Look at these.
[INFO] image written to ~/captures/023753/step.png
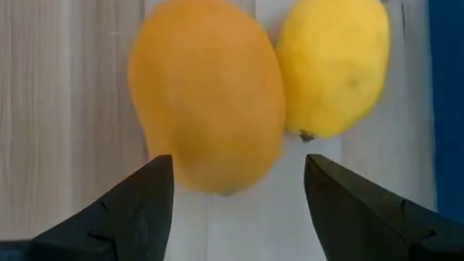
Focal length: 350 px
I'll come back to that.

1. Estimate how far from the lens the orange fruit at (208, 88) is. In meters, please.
The camera is 0.115 meters from the orange fruit at (208, 88).
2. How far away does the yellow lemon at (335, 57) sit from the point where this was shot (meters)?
Maybe 0.132 meters.
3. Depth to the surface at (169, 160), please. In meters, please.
Roughly 0.102 meters from the viewpoint.
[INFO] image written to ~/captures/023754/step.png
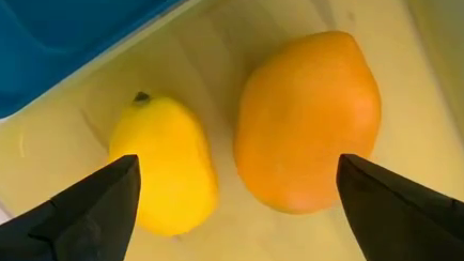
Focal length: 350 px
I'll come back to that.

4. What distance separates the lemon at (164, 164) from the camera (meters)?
0.139 meters.
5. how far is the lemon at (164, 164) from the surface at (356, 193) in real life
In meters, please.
About 0.074 meters.
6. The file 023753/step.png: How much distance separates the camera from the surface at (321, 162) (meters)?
Maybe 0.101 meters.
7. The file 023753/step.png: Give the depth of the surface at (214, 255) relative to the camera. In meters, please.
Approximately 0.166 meters.
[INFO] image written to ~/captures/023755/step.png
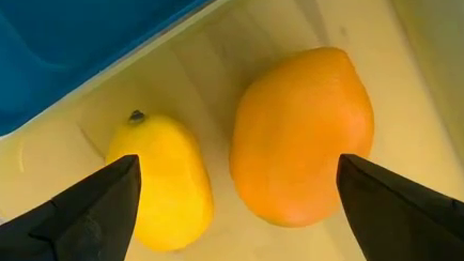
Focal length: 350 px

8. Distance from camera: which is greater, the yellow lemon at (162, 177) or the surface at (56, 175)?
The surface at (56, 175) is the farther one.
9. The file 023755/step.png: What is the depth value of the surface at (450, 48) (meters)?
Approximately 0.162 meters.
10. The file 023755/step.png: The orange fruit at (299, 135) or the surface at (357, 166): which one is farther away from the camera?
The orange fruit at (299, 135) is deeper.
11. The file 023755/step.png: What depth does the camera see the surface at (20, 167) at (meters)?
About 0.176 meters.
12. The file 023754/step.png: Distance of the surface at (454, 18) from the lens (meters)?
Somewhere near 0.156 meters.
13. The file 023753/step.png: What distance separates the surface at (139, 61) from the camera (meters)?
It's 0.122 meters away.
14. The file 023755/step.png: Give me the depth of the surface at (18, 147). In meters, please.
Depth: 0.173 meters.
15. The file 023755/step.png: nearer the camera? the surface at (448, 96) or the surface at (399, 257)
The surface at (399, 257) is nearer the lens.
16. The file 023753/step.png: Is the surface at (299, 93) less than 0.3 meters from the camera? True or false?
True.
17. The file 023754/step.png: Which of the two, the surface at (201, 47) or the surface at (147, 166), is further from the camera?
I think the surface at (201, 47).
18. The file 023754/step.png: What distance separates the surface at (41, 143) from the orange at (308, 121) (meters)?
Looks like 0.136 meters.
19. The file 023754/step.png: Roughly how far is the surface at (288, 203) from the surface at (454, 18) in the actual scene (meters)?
They're about 0.111 meters apart.
